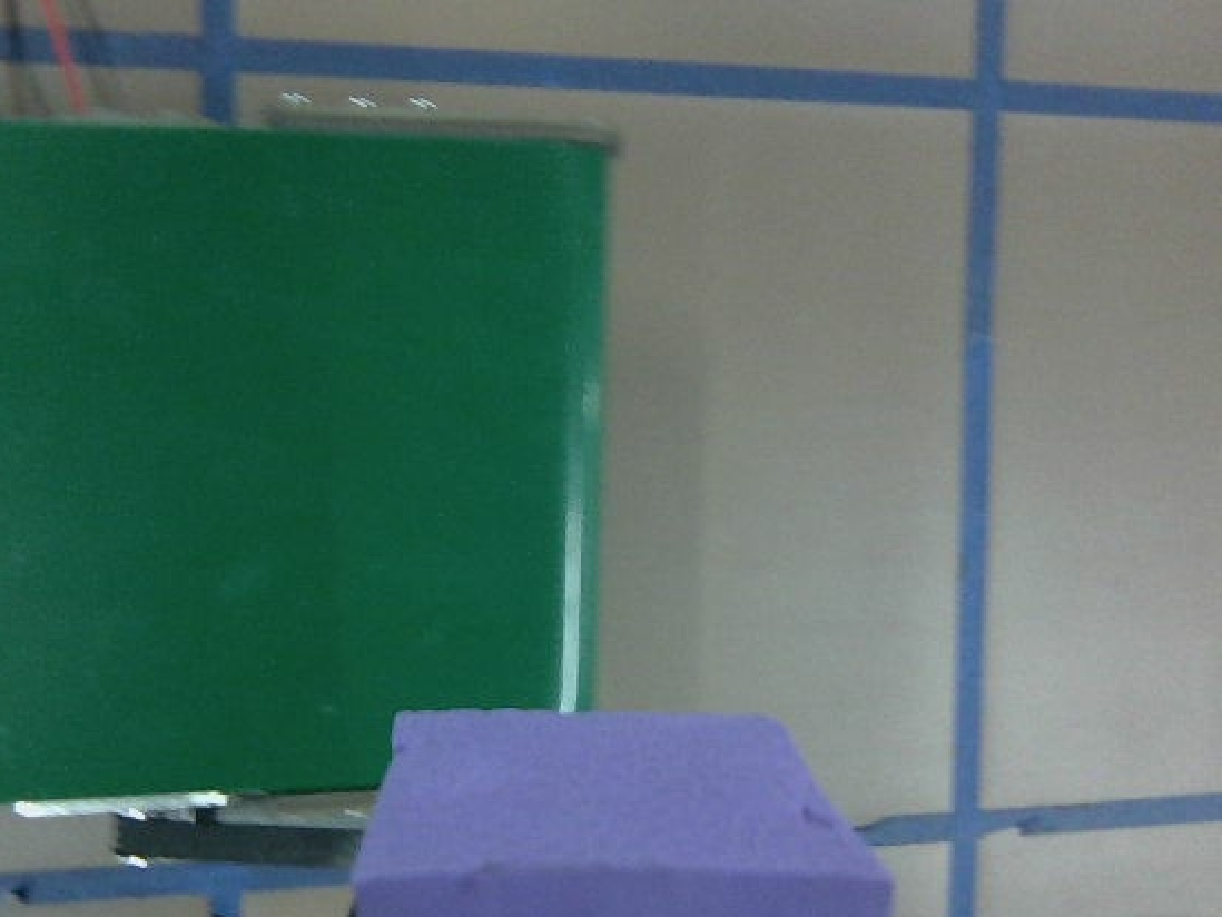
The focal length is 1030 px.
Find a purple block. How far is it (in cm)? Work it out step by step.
Location: (595, 882)
Edge pixels: (355, 880), (889, 880)
Size in pixels = 889 - 355 = 534 px
Real size ≈ 5.6 cm
Distance = focal length × real size / size in pixels = 1030 × 5.6 / 534 = 10.8 cm
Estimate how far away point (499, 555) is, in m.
0.241
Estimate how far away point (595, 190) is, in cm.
23.8
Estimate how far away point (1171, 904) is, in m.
0.361
